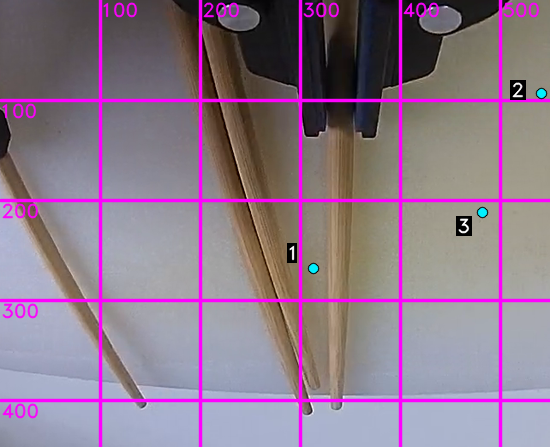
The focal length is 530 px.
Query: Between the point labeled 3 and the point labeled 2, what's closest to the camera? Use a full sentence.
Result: In the comparison between the point labeled 3 and the point labeled 2, the closer to the camera is the point labeled 2.
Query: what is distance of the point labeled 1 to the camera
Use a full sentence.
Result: The distance from the camera to the point labeled 1 is 6.5 inches.
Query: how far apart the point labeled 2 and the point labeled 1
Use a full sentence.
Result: The Euclidean distance from the point labeled 2 to the point labeled 1 measures 3.4 inches.
